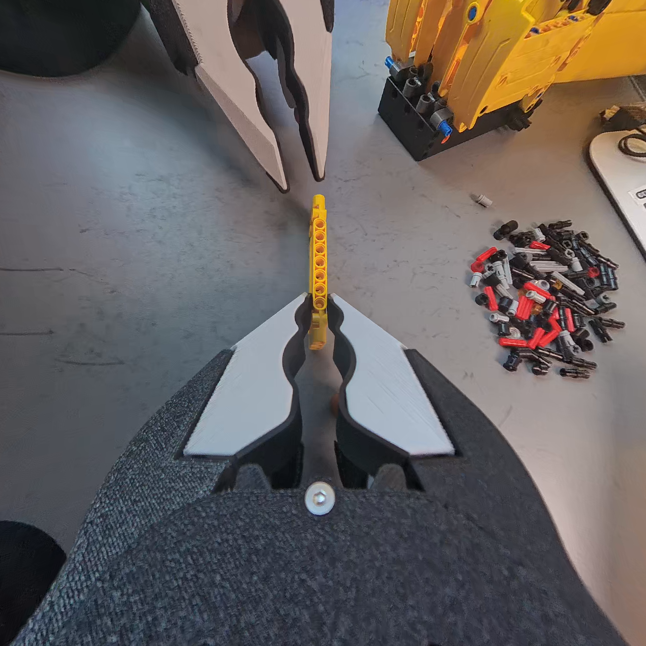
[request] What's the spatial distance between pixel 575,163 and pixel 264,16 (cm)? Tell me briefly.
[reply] Straight-line distance, pixel 575,163 to pixel 264,16: 25.3 cm.
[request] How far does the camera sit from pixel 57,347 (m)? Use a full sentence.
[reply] The estimated depth of pixel 57,347 from the camera is 0.144 m.
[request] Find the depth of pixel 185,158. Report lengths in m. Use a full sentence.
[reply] Seen from the camera, pixel 185,158 lies at a depth of 0.185 m.
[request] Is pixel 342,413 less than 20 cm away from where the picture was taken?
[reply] yes
